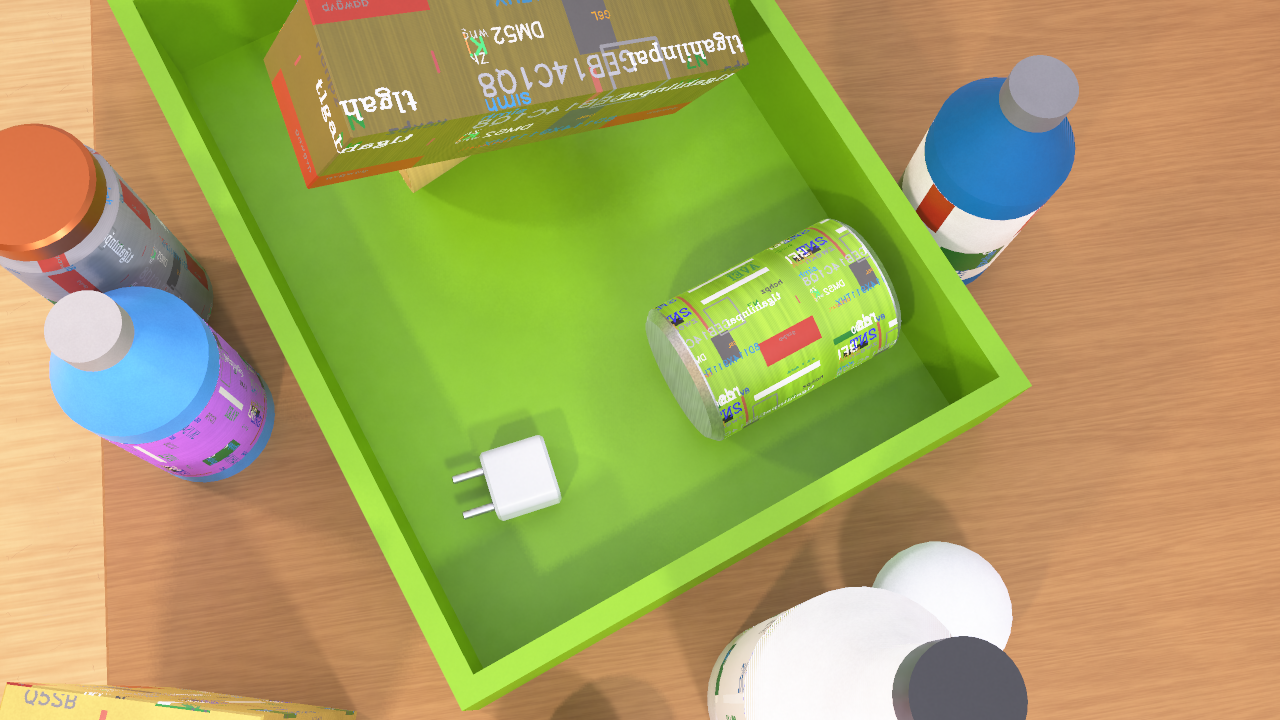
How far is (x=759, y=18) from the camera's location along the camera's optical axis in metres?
0.61

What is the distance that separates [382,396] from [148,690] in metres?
0.18

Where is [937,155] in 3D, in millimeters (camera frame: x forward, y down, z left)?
(540, -94, -137)

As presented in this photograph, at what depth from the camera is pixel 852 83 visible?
67.8 centimetres

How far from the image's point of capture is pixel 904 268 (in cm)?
59.2

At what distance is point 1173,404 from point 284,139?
50.8 centimetres

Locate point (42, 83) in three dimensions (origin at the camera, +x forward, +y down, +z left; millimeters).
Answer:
(1461, -345, 746)

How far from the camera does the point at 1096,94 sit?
682 mm

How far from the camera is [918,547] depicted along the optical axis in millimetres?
559

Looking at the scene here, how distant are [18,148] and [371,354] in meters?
0.20

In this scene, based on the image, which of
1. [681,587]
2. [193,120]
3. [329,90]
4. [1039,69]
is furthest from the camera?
[193,120]

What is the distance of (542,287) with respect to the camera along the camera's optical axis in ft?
2.08

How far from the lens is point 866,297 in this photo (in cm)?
56.3

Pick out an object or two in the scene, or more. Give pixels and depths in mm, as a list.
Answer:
- jar (84, 224): 481 mm

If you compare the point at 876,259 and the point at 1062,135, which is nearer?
the point at 1062,135

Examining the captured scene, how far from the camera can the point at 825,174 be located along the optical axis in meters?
0.63

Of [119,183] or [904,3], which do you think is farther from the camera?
[904,3]

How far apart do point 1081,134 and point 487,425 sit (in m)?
0.38
